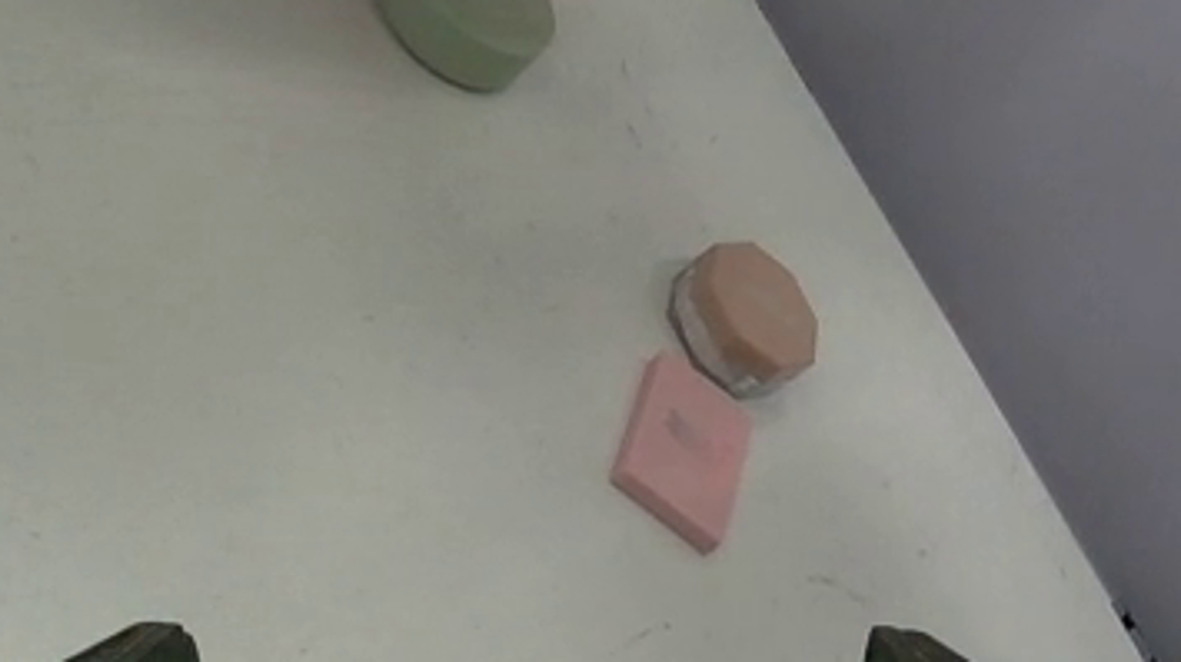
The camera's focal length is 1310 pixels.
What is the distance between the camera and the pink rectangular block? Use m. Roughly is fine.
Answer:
Approximately 0.53 meters.
